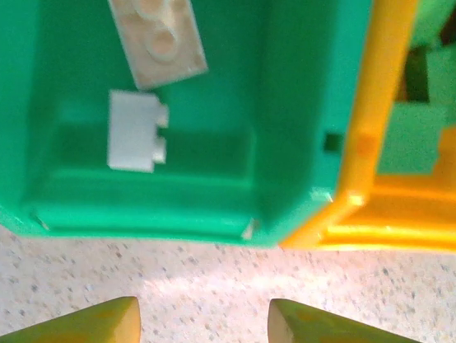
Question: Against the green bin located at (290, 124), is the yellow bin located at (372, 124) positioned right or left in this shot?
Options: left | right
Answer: right

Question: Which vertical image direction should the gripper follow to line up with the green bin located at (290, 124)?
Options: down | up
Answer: up

